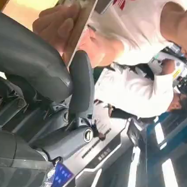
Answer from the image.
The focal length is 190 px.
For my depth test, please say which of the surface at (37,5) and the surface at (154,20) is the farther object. The surface at (154,20), by depth.
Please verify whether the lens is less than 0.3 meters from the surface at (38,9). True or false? false
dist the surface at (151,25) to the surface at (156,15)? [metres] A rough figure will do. Looks like 0.04 meters.
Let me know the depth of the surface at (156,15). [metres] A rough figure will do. Looks like 0.77 meters.
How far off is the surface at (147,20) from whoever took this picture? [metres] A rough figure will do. Maybe 0.78 meters.
